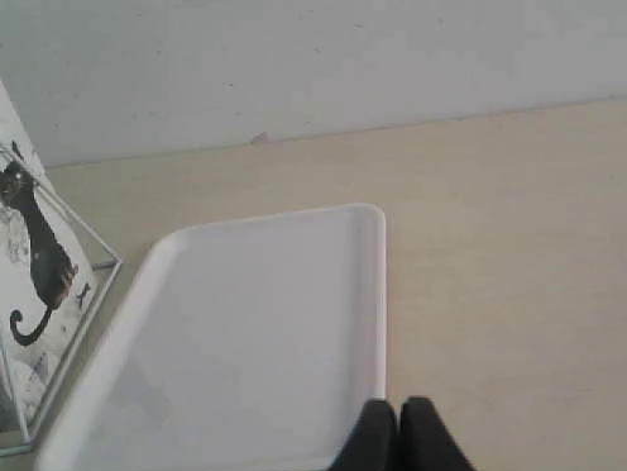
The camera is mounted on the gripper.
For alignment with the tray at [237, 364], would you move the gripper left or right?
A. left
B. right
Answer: A. left
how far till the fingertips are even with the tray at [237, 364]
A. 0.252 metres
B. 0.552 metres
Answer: A. 0.252 metres
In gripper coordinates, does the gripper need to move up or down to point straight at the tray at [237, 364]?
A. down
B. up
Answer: A. down
